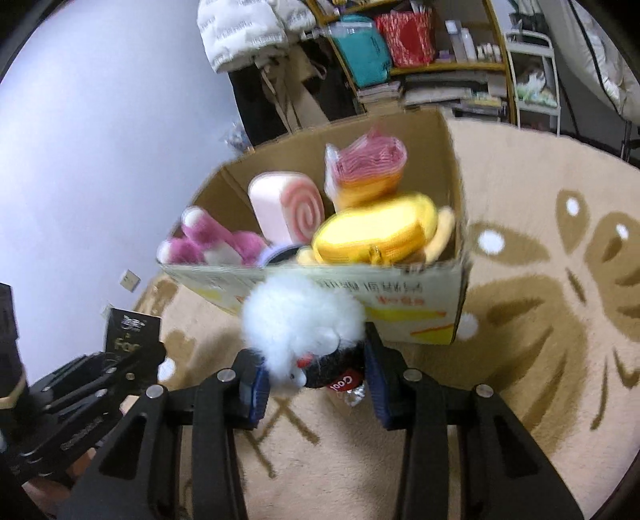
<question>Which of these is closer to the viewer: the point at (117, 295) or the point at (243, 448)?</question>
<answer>That's the point at (243, 448).</answer>
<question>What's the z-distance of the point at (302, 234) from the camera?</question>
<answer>Roughly 228 mm from the viewpoint.</answer>
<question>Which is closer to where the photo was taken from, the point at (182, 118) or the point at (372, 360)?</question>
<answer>The point at (372, 360), it seems.</answer>
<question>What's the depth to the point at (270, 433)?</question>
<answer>Estimated at 174 mm.</answer>
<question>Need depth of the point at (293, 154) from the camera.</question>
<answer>It's roughly 224 mm from the lens.</answer>
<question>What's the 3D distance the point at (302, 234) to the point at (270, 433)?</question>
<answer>It comes to 184 mm.</answer>
